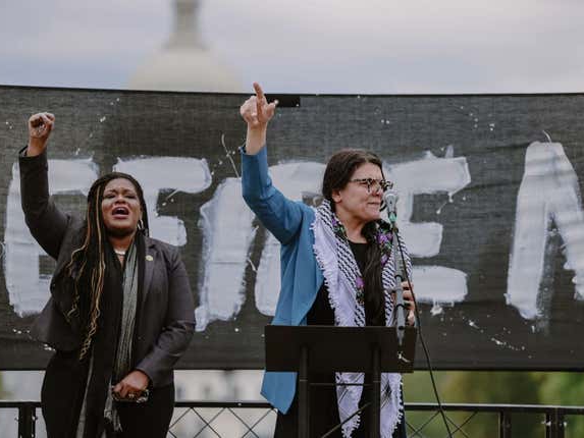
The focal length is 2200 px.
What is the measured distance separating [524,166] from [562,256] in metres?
0.60

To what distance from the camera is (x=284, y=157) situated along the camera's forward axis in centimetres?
1350

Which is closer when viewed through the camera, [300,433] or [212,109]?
[300,433]

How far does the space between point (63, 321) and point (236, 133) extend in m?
3.50

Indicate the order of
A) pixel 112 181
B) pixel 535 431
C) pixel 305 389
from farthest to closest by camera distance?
pixel 535 431 > pixel 112 181 > pixel 305 389

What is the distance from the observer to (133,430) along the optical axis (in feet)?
33.7

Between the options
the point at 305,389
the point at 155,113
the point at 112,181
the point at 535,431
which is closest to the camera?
the point at 305,389

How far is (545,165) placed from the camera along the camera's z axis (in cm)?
1347

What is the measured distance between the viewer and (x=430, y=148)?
13.5 m

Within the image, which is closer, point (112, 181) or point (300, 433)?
point (300, 433)

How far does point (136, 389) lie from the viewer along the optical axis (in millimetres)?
10154

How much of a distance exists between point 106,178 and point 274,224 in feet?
4.75

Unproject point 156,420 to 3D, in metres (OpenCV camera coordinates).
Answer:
(-0.64, 0.95, 10.35)

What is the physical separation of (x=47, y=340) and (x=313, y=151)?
145 inches

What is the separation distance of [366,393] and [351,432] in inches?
9.4

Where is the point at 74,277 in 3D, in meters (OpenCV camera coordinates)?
(-1.01, 0.27, 10.26)

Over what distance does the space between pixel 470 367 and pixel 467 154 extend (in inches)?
51.4

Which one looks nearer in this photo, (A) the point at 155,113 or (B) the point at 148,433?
(B) the point at 148,433

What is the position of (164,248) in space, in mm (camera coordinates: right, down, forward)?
(-626, 143, 10829)

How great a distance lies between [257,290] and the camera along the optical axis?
13.4 meters

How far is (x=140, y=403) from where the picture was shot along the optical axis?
10293mm

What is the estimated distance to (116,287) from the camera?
1031 cm

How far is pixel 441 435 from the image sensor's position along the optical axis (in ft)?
195
